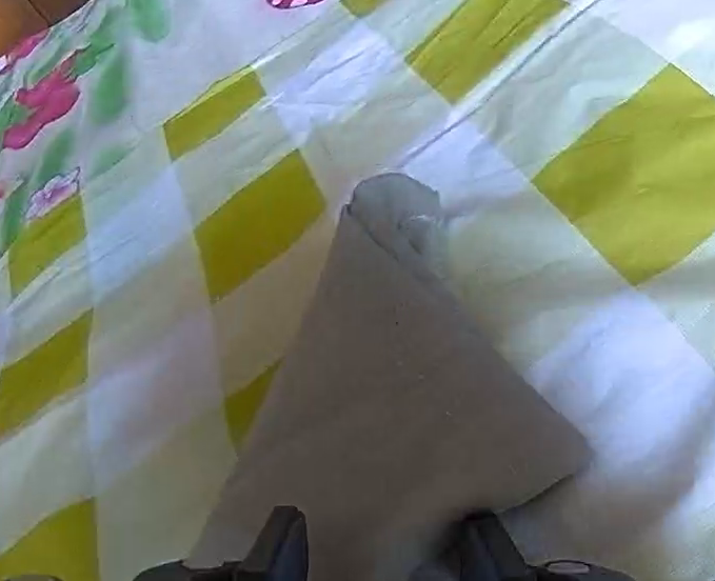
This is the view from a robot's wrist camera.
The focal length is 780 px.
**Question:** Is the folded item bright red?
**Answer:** No, the folded item is a dull grey-brown.

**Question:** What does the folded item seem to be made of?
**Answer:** Fabric

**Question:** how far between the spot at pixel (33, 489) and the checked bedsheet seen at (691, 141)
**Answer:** roughly 23.7 centimetres

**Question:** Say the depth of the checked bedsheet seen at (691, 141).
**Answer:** roughly 19.1 centimetres

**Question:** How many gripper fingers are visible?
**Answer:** Two

